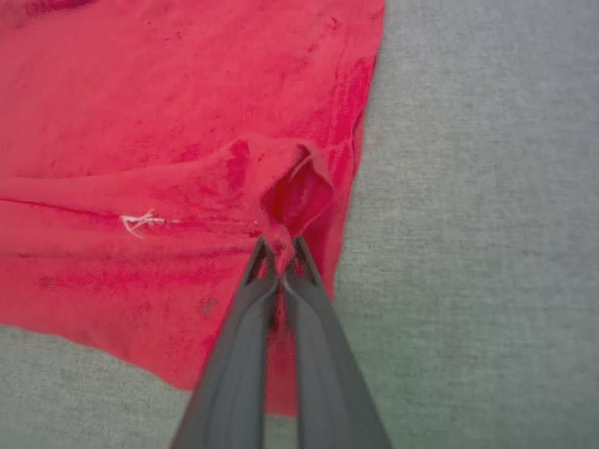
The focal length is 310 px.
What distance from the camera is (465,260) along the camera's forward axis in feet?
0.399

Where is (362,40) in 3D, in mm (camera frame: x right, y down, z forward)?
(33, -97, 160)

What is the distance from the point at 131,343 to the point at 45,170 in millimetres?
104

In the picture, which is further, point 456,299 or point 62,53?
point 62,53

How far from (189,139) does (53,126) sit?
3.31 inches

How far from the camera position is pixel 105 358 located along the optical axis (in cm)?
12.0

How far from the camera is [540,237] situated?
0.403 ft

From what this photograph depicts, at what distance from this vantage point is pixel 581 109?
141 millimetres

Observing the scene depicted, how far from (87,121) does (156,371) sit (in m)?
0.135

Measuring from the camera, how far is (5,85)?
0.172m

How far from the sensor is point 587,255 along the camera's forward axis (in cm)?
12.0

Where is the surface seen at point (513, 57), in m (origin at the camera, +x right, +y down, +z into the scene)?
(0.107, -0.084, 0.154)

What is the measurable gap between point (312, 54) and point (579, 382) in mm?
178

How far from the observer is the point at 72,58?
174mm

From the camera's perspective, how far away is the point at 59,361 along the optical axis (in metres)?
0.121

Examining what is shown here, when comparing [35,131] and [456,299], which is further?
[35,131]

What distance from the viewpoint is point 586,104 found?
0.142 m

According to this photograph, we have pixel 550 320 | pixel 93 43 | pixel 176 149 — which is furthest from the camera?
pixel 93 43

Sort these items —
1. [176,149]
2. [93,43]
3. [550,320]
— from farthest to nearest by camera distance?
[93,43]
[176,149]
[550,320]

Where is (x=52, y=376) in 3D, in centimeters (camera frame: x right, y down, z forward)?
(-10.6, 6.6, 12.0)

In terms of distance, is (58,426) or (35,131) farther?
(35,131)

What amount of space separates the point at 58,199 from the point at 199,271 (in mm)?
84
